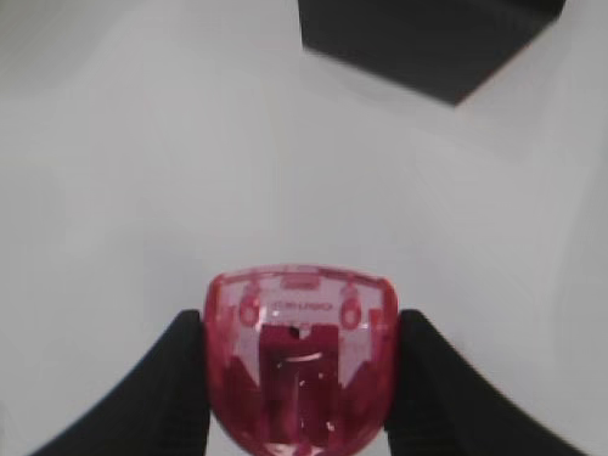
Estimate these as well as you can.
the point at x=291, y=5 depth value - 24.5cm.
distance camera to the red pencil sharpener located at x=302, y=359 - 11.2cm.
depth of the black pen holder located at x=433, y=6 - 17.5cm.
